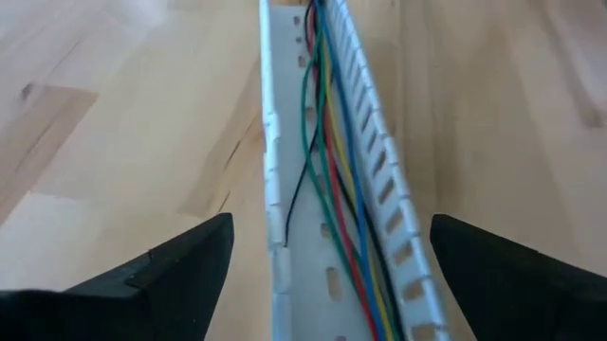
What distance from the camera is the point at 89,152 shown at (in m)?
0.167

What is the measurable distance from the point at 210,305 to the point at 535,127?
214 mm

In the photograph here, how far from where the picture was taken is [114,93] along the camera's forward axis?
0.626 ft

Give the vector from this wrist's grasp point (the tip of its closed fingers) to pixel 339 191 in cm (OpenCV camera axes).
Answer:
(0.7, -0.9, 5.2)

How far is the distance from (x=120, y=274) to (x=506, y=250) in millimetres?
90

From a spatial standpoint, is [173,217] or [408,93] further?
[408,93]

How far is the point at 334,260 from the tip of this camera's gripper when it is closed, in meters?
0.040

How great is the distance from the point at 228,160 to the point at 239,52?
9.3 centimetres

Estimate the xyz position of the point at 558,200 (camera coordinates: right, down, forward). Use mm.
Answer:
(138, 15, 166)

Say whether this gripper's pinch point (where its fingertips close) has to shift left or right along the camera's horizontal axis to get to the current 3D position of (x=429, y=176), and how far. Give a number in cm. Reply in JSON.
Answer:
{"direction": "right", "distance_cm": 5.8}

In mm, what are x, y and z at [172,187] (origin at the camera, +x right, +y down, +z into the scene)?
(-69, 7, 159)

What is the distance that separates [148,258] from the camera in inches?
2.79

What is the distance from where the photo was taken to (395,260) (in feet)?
0.454

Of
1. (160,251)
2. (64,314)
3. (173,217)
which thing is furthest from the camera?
(173,217)

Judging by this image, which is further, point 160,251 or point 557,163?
point 557,163

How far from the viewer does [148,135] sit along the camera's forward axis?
17.5 cm

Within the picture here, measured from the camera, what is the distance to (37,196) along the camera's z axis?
151 mm

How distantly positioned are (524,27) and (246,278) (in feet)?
0.951

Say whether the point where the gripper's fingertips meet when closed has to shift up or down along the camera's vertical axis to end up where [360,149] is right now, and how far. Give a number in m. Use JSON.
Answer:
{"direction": "up", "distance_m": 0.033}

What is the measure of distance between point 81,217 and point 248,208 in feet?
0.263

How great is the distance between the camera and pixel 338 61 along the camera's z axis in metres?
0.204

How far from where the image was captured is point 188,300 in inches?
2.93

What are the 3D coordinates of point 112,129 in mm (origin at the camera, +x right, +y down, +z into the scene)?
(-112, -26, 176)

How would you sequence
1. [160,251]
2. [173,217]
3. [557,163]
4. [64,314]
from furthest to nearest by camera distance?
[557,163] > [173,217] > [160,251] > [64,314]

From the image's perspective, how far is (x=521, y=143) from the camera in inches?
7.32

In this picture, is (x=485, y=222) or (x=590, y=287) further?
(x=485, y=222)

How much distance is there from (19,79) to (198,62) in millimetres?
110
